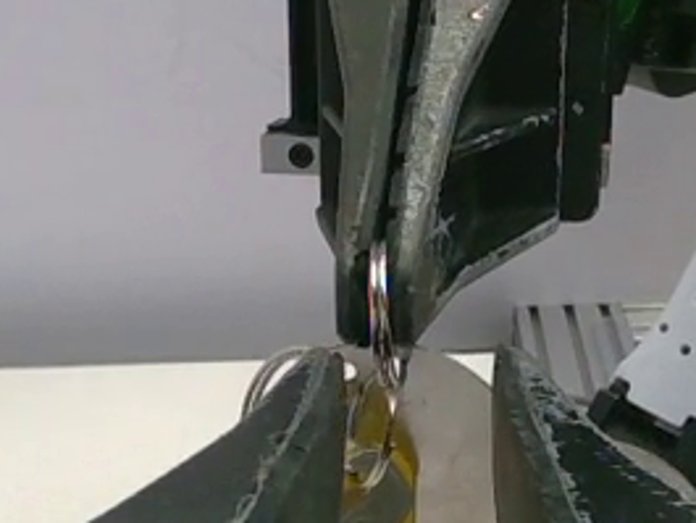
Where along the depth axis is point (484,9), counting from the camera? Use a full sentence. Seen from the camera, point (484,9) lies at a depth of 17.5 cm.
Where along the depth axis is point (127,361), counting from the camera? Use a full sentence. Seen from the camera, point (127,361) lies at a depth of 89.2 cm.
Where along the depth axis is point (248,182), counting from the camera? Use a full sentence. Seen from the camera, point (248,182) lies at a depth of 78.9 cm.
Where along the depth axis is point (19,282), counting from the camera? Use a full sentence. Seen from the camera, point (19,282) lies at a depth of 85.4 cm.
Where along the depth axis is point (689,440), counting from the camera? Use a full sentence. Seen from the camera, point (689,440) lies at a depth of 50.0 cm.
